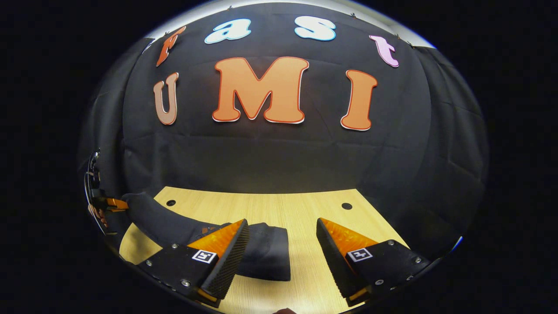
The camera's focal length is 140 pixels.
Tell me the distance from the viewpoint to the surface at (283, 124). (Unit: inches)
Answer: That's 21.3 in.
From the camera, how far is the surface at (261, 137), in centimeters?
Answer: The surface at (261, 137) sits about 56.5 cm away.
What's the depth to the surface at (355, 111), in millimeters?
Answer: Around 512 mm.
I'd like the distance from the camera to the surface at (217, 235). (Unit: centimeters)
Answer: Depth: 10.4 cm.
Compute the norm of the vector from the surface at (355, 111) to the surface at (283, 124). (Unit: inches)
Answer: About 12.7 in apart.
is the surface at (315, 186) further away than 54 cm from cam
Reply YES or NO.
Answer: YES
